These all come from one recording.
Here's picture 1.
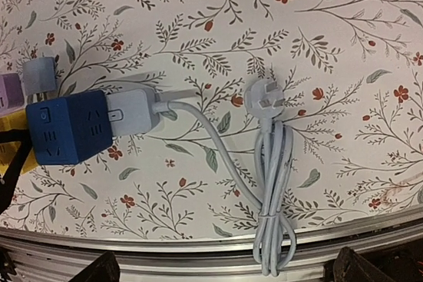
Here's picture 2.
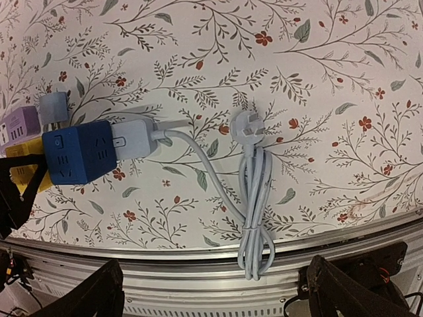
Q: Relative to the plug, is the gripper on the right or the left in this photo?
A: right
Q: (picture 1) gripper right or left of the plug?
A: right
